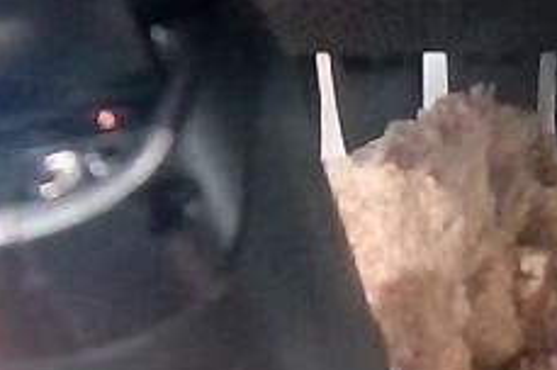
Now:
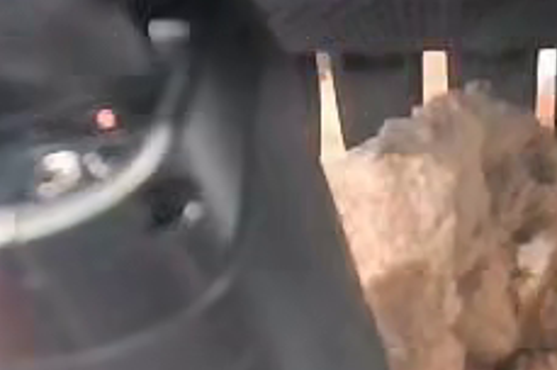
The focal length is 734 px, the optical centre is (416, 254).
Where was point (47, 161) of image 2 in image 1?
on the gripper
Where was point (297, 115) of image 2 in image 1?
on the gripper
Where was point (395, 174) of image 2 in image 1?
moved
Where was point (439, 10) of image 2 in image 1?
on the gripper
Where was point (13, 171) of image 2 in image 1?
on the gripper
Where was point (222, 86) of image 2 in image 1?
on the gripper
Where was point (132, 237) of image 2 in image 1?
on the gripper
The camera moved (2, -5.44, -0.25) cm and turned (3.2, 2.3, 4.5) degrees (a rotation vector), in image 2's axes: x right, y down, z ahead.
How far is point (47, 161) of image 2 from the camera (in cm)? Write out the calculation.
In image 1: it moves with the camera, so can't triangulate
Estimated depth ≈ 6.0 cm
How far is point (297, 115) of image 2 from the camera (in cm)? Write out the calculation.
In image 1: it moves with the camera, so can't triangulate
Estimated depth ≈ 7.5 cm
